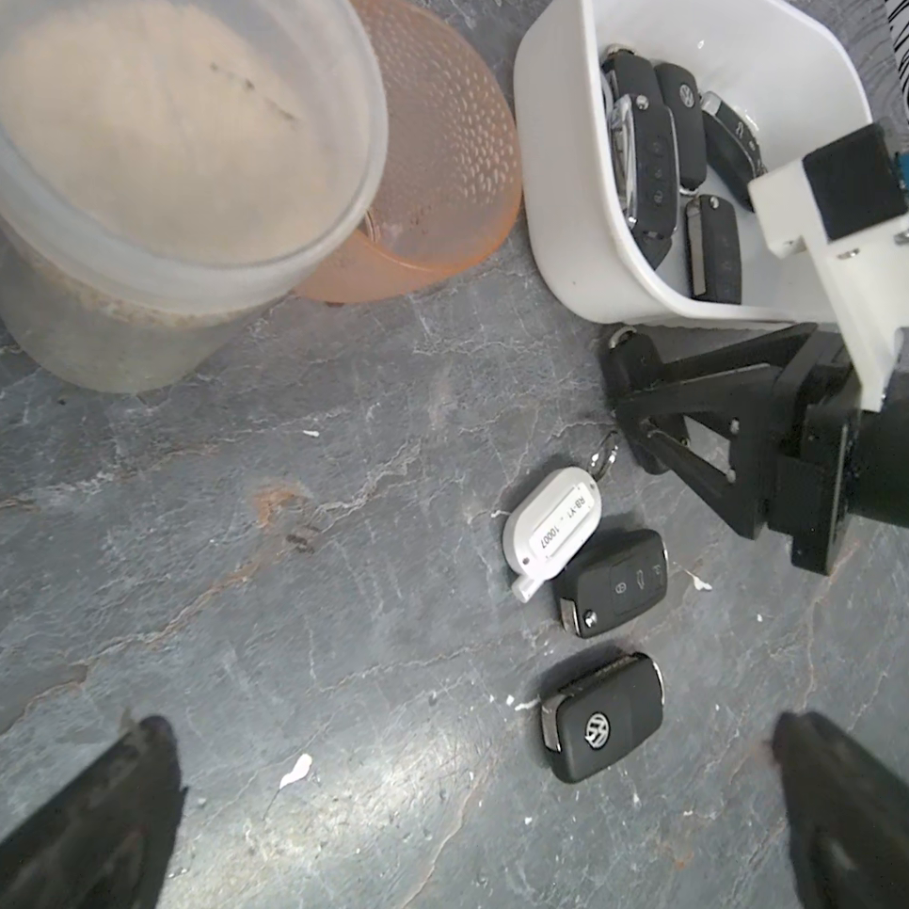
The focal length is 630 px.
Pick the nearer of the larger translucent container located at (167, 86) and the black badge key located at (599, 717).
larger translucent container
